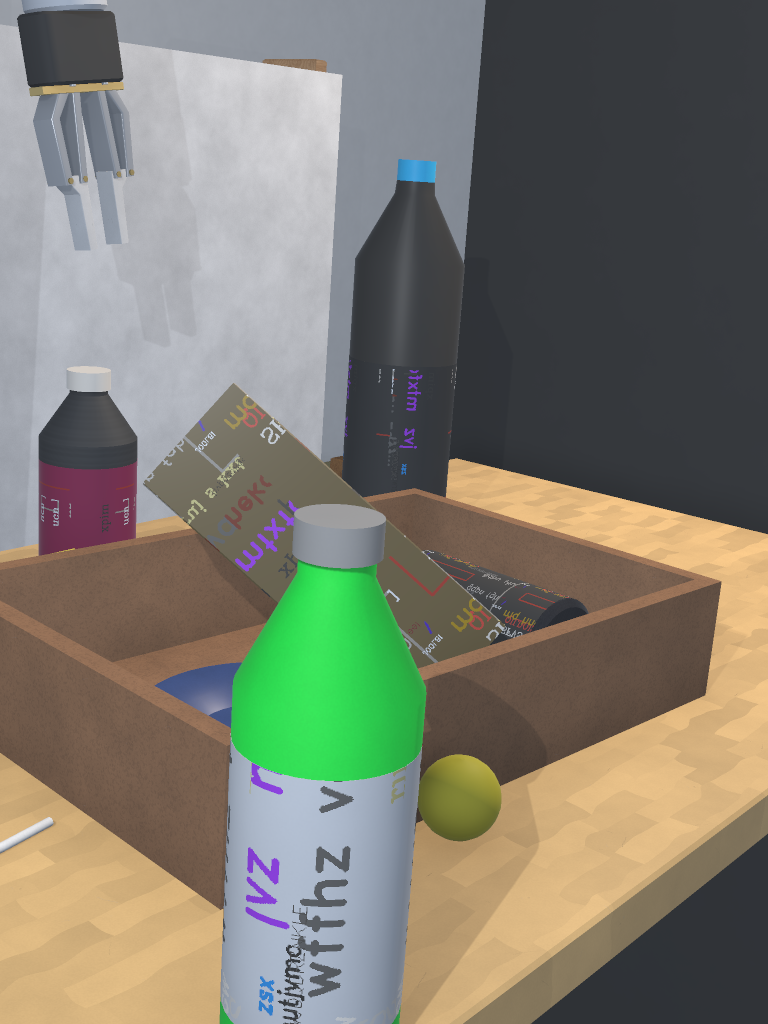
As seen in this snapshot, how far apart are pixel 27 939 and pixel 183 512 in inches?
9.01

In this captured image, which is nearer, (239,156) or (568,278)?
(568,278)

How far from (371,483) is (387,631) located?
2.026ft

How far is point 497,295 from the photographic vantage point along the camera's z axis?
1.34 metres

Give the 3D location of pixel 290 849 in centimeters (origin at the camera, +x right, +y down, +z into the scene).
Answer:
(-3.0, 10.9, 41.2)

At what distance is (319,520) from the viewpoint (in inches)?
16.09

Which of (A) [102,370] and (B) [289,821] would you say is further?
(A) [102,370]

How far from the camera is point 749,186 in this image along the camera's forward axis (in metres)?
1.15

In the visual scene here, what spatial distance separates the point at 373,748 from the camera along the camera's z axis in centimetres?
40.6

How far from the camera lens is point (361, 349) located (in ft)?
3.33

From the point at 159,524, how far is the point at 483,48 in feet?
1.99

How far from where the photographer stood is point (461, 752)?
24.80 inches

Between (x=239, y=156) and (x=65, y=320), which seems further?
(x=239, y=156)

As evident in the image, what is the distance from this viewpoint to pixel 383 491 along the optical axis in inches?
40.46

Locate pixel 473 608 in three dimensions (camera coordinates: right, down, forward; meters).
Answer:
(0.047, 0.050, 0.664)

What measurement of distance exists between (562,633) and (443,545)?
0.26 m

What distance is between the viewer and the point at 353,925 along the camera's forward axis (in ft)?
1.38
